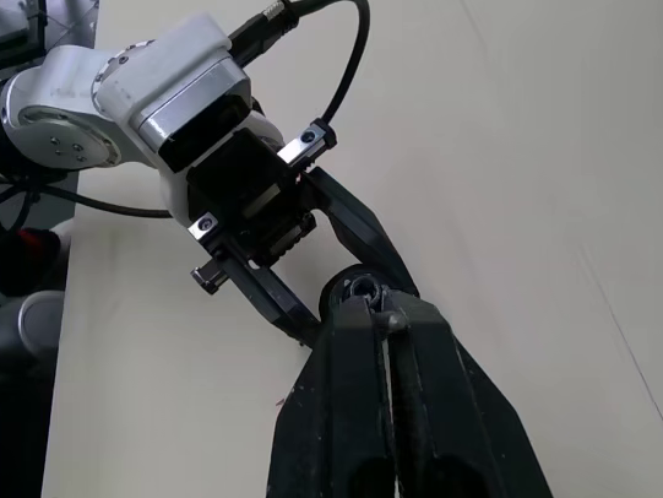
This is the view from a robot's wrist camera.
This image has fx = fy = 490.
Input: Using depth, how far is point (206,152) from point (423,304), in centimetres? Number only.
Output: 15.7
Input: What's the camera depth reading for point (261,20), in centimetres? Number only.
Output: 18.1
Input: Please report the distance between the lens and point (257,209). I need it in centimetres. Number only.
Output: 22.6
